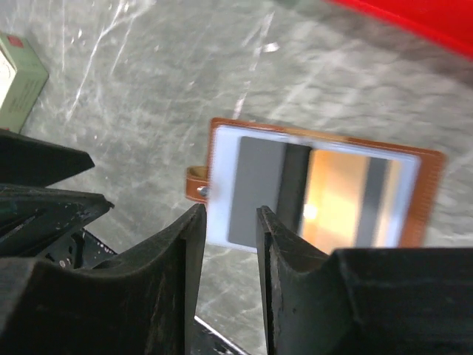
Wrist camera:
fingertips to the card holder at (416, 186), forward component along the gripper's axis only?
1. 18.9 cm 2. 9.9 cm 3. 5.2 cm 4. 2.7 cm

4.

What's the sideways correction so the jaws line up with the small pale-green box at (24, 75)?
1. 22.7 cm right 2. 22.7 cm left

2.

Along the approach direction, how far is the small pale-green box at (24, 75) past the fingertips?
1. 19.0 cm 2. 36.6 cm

1.

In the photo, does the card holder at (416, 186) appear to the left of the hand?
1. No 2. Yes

1.

